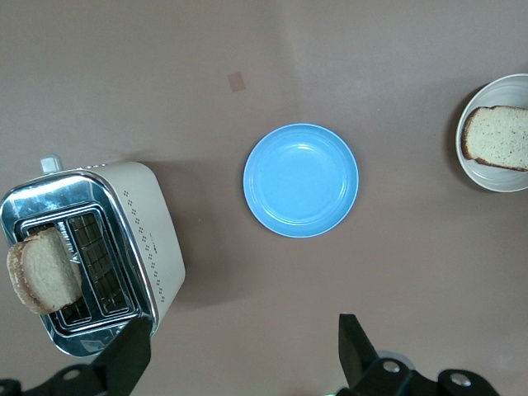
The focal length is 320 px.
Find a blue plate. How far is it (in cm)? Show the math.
Location: (301, 176)
Endpoints: (243, 180), (358, 180)
Size in the image = 358 - 243 = 115 px
Actual size ≈ 19.9 cm
Distance = focal length * actual size / size in the image = 320 * 19.9 / 115 = 55.4 cm
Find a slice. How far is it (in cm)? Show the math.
Location: (496, 131)
Endpoints: (495, 106), (495, 166)
Size in the image = 166 - 106 = 60 px
Actual size ≈ 10.2 cm
Distance = focal length * actual size / size in the image = 320 * 10.2 / 60 = 54.4 cm
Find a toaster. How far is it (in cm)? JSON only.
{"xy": [109, 210], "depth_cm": 39.3}
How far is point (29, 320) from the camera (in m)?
0.614
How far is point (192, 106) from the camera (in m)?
0.546
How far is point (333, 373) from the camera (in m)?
0.650
